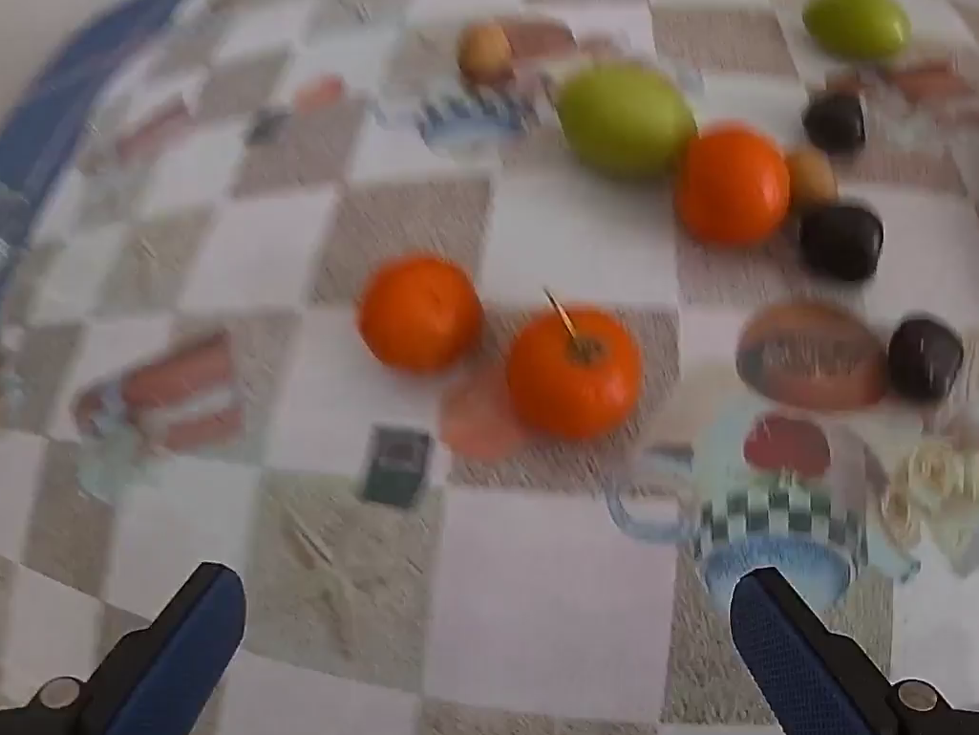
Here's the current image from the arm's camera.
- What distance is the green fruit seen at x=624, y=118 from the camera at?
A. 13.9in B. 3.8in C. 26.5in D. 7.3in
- D. 7.3in
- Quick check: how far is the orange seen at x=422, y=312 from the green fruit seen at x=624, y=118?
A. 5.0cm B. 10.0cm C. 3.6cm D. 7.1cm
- B. 10.0cm
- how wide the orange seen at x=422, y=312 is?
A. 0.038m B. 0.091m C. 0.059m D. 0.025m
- A. 0.038m
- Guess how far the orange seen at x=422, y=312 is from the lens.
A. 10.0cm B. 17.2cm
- B. 17.2cm
